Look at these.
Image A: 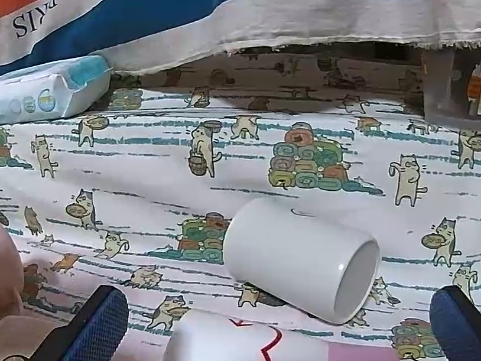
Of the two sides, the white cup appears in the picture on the right.
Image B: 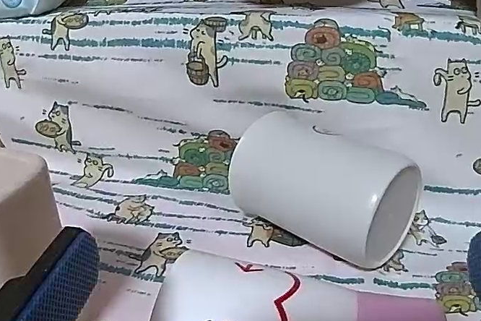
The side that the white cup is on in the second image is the right.
